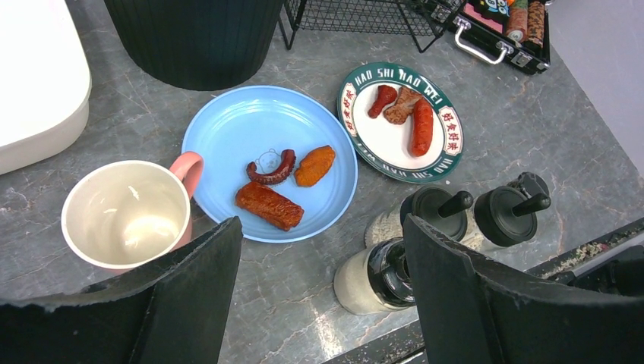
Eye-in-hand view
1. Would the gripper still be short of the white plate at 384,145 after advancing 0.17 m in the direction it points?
yes
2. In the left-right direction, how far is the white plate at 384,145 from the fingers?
82 mm to the right to line up with the white plate at 384,145.
